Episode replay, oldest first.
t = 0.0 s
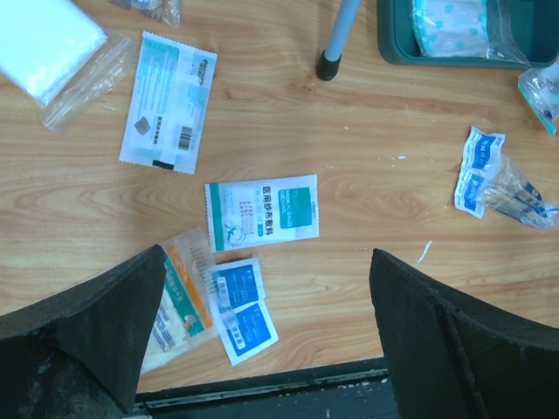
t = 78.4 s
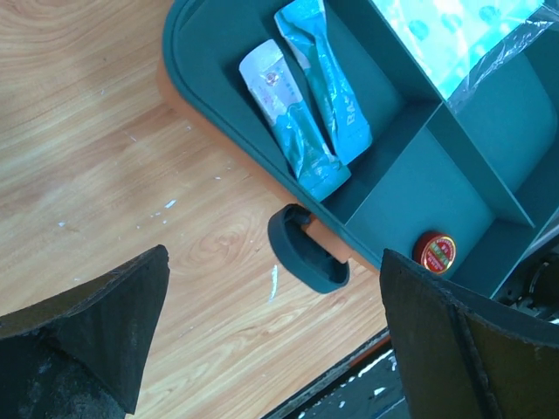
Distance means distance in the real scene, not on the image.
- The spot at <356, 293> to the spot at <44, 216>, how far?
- 254 millimetres
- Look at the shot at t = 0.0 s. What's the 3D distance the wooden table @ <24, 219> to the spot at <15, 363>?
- 263 millimetres
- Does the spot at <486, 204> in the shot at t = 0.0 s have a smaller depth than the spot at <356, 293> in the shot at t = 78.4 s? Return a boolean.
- false
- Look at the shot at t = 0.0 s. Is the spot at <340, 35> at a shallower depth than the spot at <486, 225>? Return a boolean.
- true
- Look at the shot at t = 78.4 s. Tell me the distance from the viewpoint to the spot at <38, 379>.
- 66 millimetres
